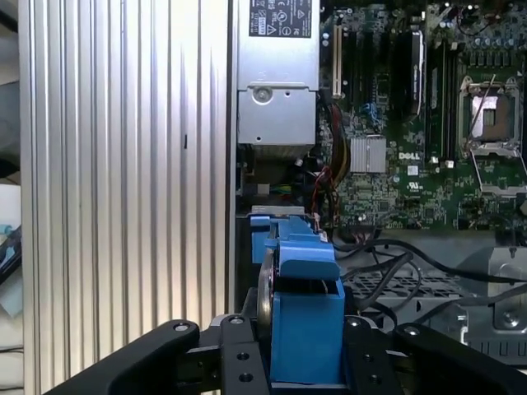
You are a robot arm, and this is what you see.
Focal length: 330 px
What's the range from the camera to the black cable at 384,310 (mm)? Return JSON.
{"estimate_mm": 322}

